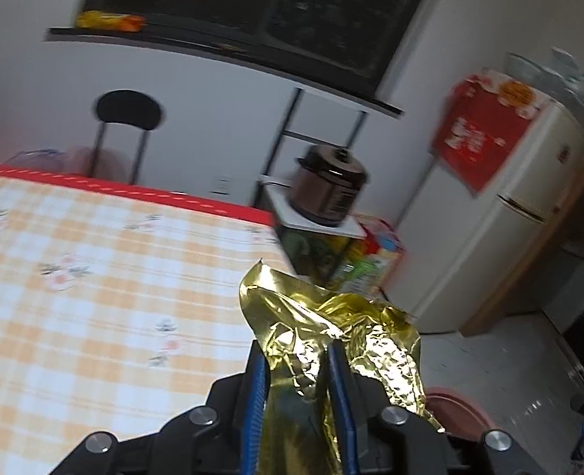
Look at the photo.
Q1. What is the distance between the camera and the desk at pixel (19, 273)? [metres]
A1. 0.34 metres

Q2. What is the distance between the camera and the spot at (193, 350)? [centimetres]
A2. 37 centimetres

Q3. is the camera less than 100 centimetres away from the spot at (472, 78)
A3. no

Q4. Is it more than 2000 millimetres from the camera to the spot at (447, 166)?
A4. no

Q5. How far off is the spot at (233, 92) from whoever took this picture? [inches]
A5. 51 inches

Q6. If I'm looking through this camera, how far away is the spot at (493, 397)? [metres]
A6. 1.51 metres

